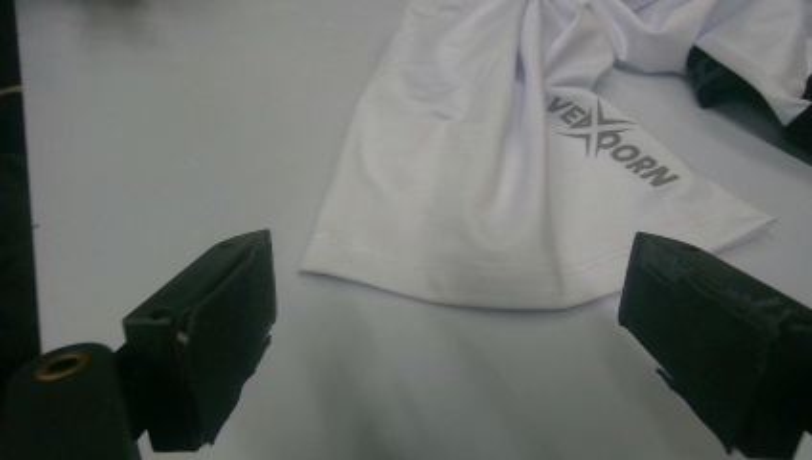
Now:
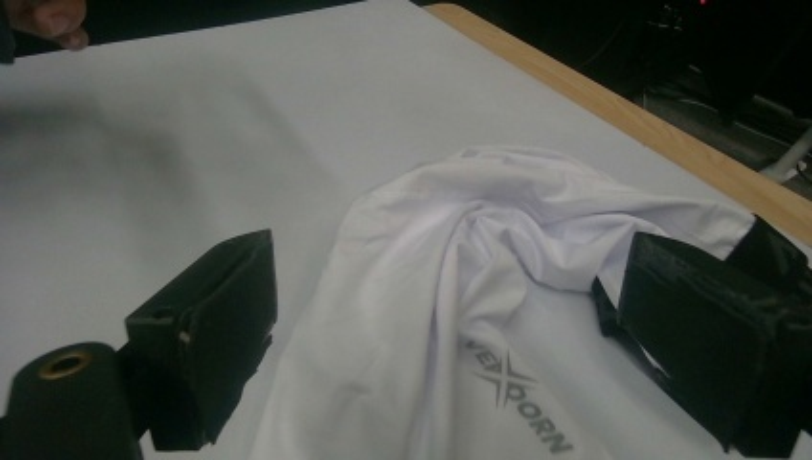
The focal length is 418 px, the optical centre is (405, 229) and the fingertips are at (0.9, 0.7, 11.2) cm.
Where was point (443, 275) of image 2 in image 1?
[525, 23]
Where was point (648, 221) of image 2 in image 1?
out of view
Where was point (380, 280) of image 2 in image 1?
[455, 43]
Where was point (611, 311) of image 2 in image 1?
[717, 68]
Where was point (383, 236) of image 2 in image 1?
[458, 6]
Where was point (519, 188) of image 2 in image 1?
out of view
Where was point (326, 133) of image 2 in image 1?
out of view
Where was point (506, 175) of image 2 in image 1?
out of view
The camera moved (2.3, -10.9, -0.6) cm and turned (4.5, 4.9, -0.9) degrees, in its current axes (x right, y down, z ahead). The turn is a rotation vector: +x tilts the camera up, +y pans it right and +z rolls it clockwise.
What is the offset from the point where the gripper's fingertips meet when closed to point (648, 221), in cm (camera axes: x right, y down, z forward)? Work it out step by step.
Match in image 1: out of view, so can't triangulate
Depth ~ 24.9 cm
Right of the camera = (x - centre x) * depth / focal length = (648 - 405) * 24.9 / 418 = 14.5 cm
Down from the camera = (y - centre y) * depth / focal length = (221 - 229) * 24.9 / 418 = -0.5 cm
Offset = (right, down, depth) - fingertips = (14.5, -0.5, 24.9) - (0.9, 0.7, 11.2) = (13.6, -1.2, 13.7) cm
Between the fingers? no
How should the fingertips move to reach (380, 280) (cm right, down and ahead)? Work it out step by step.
Match in image 1: (455, 43)
Lens distortion: small
With the camera's turn undone = (455, 43) rotated by (-4.5, -4.9, 0.9) degrees = (421, 83)
Shift in y = 83 - 280 = -197 px
Pixels from centre = 83 - 229 = -146 px
Depth = (focal length * move down - pixels from centre * move ahead) / shift = (418 * (-10.9) - (-146) * (-0.6)) / (-197) = (-4556.2 - 87.6) / (-197) = -4643.8 / (-197) = 23.6 cm
Right of the camera = (x - centre x) * depth / focal length = (380 - 405) * 23.6 / 418 = -1.4 cm
Down from the camera = (y - centre y) * depth / focal length = (280 - 229) * 23.6 / 418 = 2.9 cm
Offset = (right, down, depth) - fingertips = (-1.4, 2.9, 23.6) - (0.9, 0.7, 11.2) = (-2.3, 2.2, 12.4) cm
Between the fingers? no
